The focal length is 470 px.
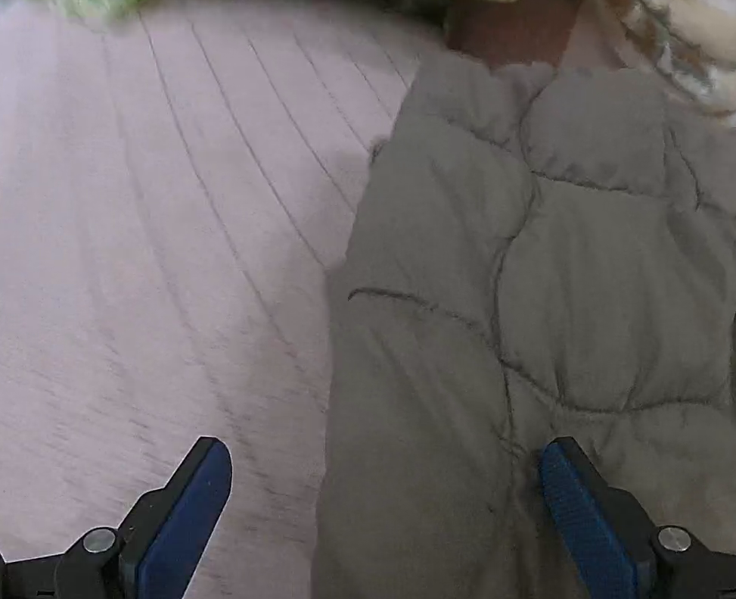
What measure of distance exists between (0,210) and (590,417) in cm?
29.9

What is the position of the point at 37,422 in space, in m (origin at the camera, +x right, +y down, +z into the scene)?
(-0.140, 0.050, 0.156)

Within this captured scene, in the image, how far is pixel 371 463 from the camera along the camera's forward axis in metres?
0.11

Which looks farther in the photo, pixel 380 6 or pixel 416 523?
pixel 380 6

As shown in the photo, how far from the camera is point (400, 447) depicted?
0.356 ft

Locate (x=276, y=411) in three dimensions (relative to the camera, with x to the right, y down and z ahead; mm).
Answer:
(-38, 46, 186)

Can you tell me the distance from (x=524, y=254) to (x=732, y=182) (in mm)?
131

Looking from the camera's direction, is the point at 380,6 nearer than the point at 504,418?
No

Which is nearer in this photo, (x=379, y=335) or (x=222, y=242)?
(x=379, y=335)

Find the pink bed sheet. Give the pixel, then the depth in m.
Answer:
(50, 265), 0.195 m

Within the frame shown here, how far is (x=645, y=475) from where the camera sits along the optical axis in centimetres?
10.2

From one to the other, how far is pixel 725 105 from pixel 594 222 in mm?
352

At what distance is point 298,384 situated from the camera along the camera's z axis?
0.638 feet

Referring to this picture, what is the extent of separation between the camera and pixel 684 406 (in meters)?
0.11

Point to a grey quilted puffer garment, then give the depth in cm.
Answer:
(580,341), 12.3 cm

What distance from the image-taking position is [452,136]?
17.7 centimetres

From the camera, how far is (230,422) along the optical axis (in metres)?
0.18

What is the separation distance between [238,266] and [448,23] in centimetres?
36.2

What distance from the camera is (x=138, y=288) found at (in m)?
0.20
